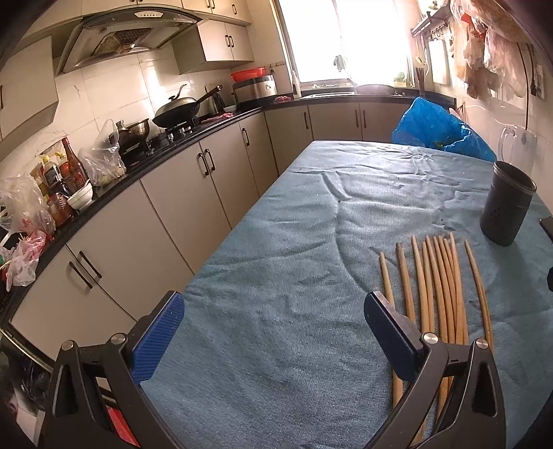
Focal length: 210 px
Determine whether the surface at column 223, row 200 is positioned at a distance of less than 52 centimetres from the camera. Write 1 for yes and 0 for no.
0
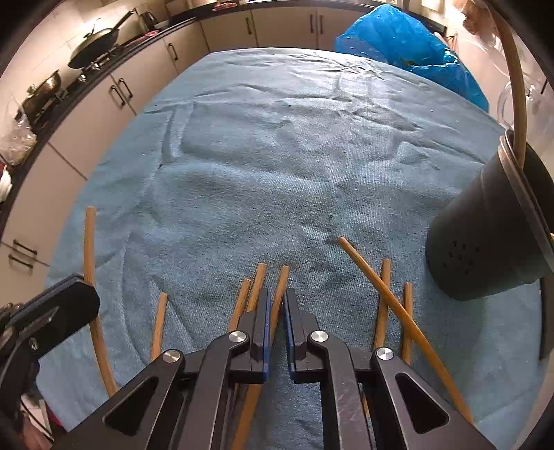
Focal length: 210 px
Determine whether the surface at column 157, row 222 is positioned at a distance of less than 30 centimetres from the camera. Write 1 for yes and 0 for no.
1
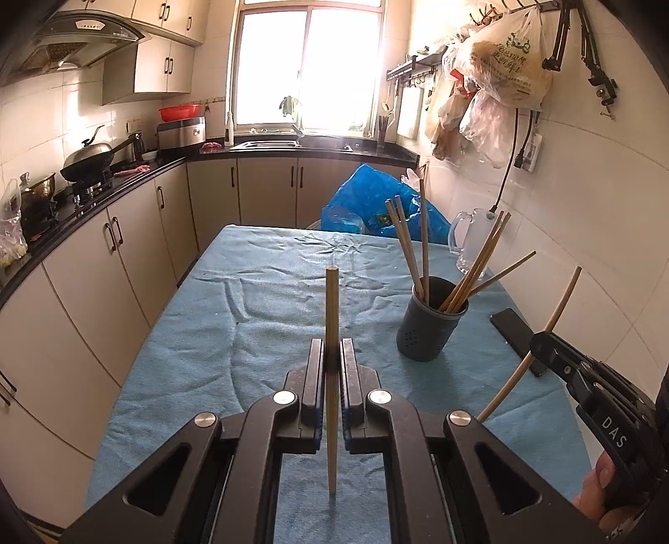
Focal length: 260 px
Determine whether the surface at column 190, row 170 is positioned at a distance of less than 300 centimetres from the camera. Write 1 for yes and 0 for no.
1
